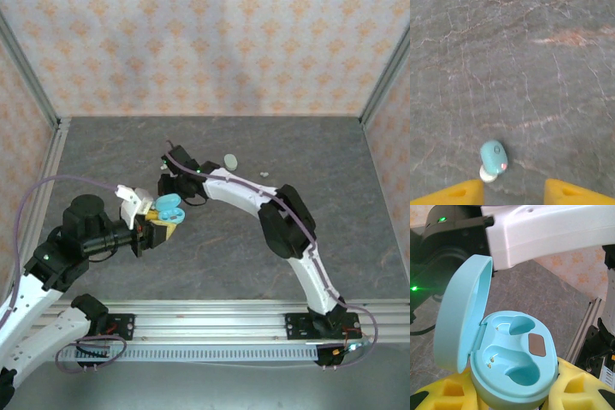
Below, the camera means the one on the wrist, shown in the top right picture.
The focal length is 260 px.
1. Could you tell me how long the pale blue earbud at (x=492, y=158) is in the real world?
Probably 0.028 meters.
2. Estimate the pale blue earbud at (x=492, y=158)'s real width, not how big it looks in the image.
Just about 0.017 meters.
